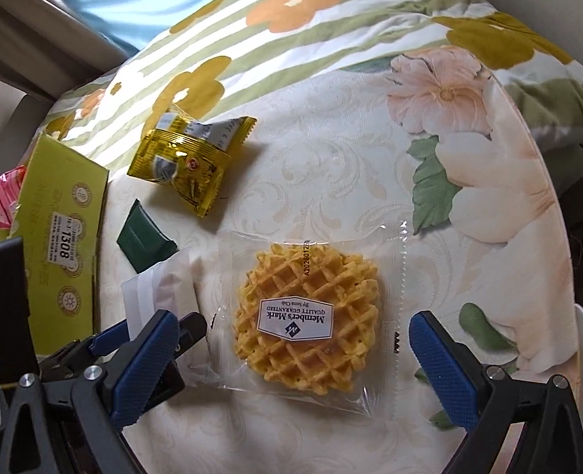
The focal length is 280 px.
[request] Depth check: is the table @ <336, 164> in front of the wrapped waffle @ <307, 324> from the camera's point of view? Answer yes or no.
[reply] no
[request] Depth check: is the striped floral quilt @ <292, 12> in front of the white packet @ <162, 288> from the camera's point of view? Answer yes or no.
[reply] no
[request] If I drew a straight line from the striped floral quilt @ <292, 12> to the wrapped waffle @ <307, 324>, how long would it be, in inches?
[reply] 28.8 inches
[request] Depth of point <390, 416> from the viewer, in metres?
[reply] 0.124 metres
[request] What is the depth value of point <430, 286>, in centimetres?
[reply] 13.6 centimetres
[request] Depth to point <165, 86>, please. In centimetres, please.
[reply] 63.8 centimetres
